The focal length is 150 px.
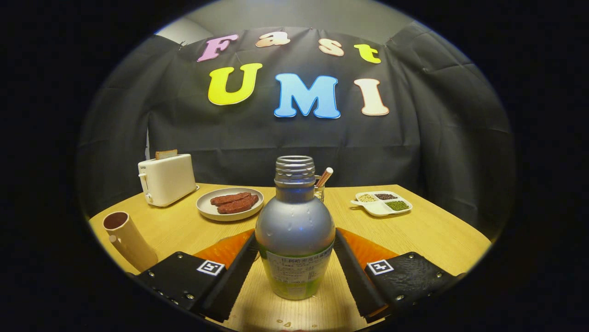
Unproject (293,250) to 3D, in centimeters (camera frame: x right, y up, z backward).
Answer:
(-0.3, -6.3, -9.3)

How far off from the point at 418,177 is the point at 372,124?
0.430 metres

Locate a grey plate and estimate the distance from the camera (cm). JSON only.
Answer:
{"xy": [229, 202], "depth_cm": 38.5}

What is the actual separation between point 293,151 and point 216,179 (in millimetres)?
424

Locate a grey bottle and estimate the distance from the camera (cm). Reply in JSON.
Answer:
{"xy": [295, 230], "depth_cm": 9.6}

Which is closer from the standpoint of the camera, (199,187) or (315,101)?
(199,187)

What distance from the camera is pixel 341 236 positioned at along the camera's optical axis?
124 mm

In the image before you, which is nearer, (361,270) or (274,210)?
(361,270)

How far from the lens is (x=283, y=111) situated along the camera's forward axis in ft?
2.199

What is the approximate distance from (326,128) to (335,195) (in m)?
0.377

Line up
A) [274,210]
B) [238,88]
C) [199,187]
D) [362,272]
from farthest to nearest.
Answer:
[238,88] > [199,187] > [274,210] > [362,272]

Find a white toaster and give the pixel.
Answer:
[166, 178]

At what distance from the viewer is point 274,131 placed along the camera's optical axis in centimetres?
68.1

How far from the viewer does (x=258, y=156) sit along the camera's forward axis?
690 mm

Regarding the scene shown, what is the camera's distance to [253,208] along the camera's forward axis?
0.346m

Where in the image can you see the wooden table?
(437,235)

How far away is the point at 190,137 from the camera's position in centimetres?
65.1

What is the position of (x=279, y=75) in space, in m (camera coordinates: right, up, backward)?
(-0.103, 0.584, -0.641)

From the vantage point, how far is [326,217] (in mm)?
111

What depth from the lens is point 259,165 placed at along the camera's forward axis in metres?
0.696

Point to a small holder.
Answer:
[320,193]

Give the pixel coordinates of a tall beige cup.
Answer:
(127,240)

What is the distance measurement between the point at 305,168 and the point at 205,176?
29.92 inches
